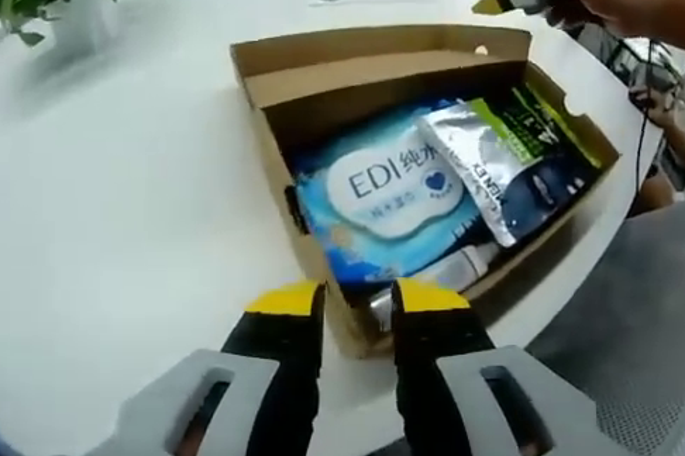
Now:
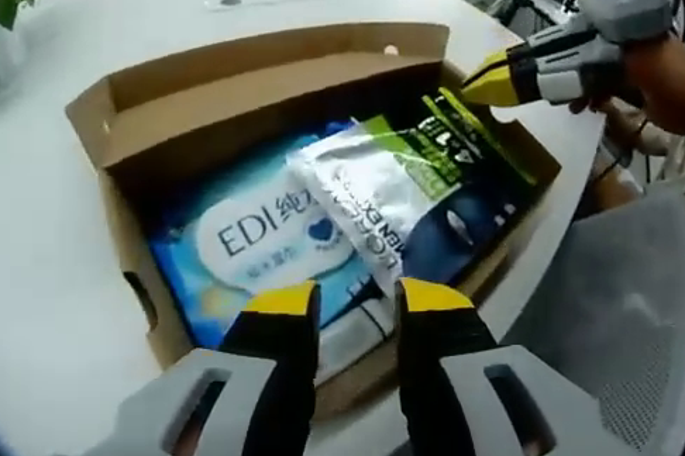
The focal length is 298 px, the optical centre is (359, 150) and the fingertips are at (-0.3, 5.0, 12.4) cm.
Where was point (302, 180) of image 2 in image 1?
[427, 138]
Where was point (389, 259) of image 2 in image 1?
[491, 204]
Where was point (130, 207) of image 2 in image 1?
[273, 148]
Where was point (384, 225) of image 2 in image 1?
[487, 178]
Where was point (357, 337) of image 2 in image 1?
[458, 275]
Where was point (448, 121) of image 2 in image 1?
[532, 110]
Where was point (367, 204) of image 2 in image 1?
[474, 162]
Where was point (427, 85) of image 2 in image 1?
[515, 79]
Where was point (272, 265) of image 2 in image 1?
[394, 207]
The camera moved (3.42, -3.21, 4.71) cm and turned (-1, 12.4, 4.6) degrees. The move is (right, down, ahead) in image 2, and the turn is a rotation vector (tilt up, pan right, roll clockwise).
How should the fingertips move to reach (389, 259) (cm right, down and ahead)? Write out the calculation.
Same point in image 1: (491, 204)
Lens distortion: small
With the camera's turn undone = (491, 204) rotated by (1, -12.4, -4.6) degrees = (423, 188)
Parallax in y = 188 - 259 = -71 px
Pixels from centre = 188 - 150 = 38 px
Depth = (focal length * move down - pixels from centre * move ahead) / parallax = (298 * (-3.21) - 38 * 4.71) / (-71) = (-956.58 - 178.98) / (-71) = -1135.56 / (-71) = 16.0 cm
Right of the camera: about 1.7 cm
Down from the camera: about 6.2 cm
Offset = (right, down, depth) - fingertips = (1.7, 6.2, 16.0) - (-0.3, 5.0, 12.4) = (2.0, 1.2, 3.6) cm
Between the fingers? no
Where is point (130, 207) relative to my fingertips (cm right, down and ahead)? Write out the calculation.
Same point in image 1: (273, 148)
Lens distortion: too large to triangulate
Depth: about 13.5 cm
Right of the camera: about -13.5 cm
Down from the camera: about 3.4 cm
Offset = (right, down, depth) - fingertips = (-13.5, 3.4, 13.5) - (-0.3, 5.0, 12.4) = (-13.2, -1.6, 1.1) cm
Between the fingers? no
